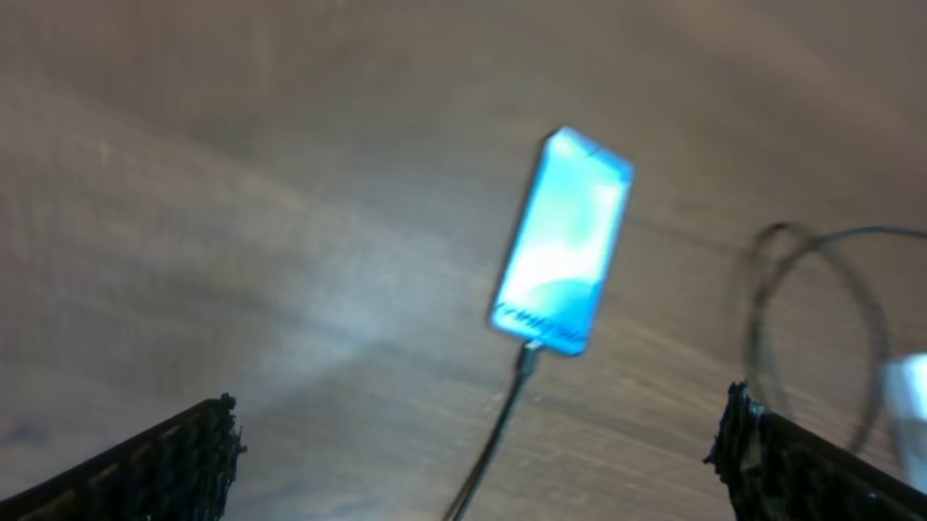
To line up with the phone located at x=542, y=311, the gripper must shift right.
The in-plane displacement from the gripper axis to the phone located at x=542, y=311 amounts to 2 in right and 4 in down.
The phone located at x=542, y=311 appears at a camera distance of 13 in.
